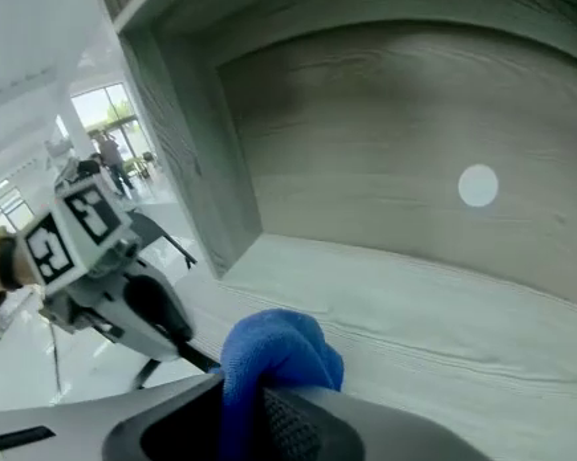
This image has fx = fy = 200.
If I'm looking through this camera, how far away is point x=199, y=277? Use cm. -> 28.7 cm.
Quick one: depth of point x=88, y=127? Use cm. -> The camera is 209.7 cm from point x=88, y=127.
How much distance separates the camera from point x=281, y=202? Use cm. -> 32.7 cm.
